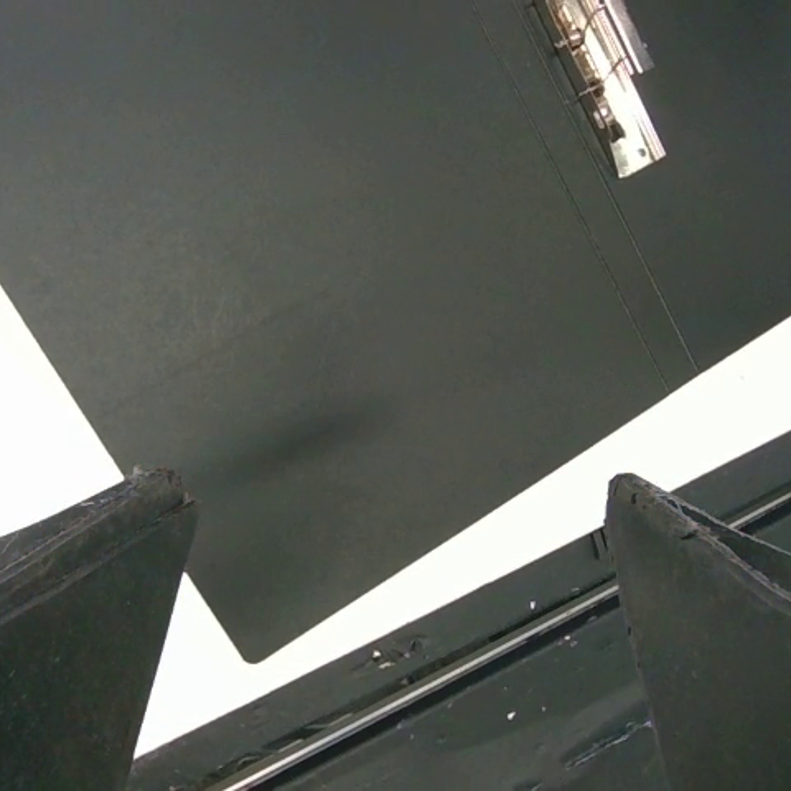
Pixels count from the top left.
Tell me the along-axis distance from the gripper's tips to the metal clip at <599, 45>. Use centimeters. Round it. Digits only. 26
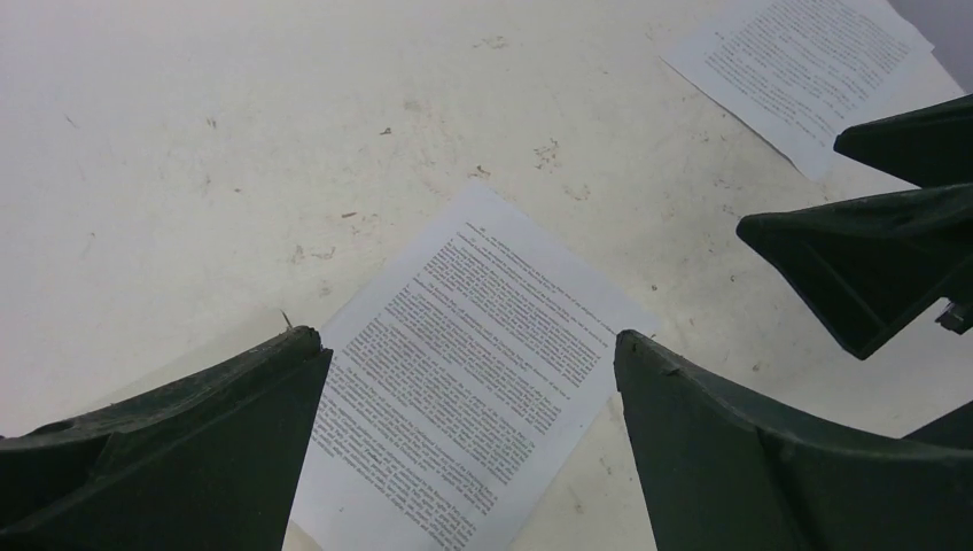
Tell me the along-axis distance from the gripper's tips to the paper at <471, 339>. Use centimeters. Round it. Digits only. 14
